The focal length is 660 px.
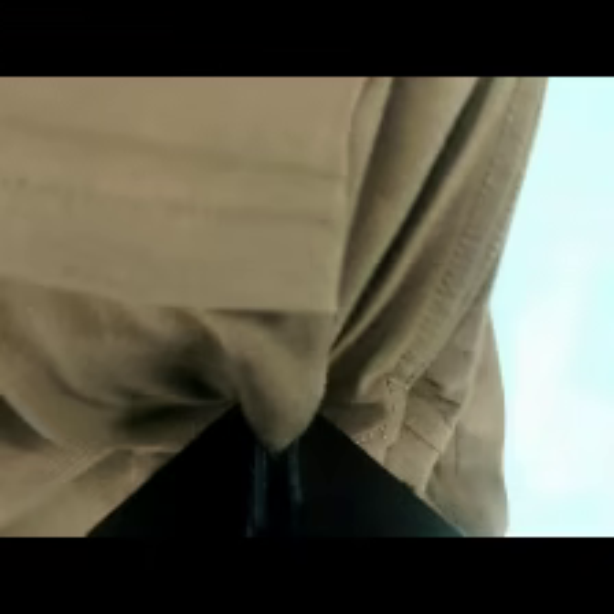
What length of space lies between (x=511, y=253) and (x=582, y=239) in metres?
0.021

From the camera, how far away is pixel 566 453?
207 mm

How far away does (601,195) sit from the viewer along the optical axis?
176mm

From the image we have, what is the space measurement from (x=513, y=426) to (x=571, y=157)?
8.0 centimetres

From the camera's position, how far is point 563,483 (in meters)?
0.211

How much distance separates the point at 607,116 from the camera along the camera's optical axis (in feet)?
0.561

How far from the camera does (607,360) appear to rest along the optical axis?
19.6 centimetres

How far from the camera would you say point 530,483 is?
208 millimetres

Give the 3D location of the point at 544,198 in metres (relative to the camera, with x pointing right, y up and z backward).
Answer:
(0.068, 0.031, -0.172)

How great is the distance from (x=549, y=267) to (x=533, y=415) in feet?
0.154

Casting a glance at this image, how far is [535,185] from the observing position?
17.1 centimetres

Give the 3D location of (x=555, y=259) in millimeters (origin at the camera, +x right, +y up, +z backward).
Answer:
(73, 16, -180)

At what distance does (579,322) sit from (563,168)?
46 millimetres

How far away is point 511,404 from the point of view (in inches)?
7.70

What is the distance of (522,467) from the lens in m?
0.205

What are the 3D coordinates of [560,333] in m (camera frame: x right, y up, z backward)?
(0.079, -0.004, -0.190)

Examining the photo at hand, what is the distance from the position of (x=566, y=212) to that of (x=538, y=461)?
0.079 metres
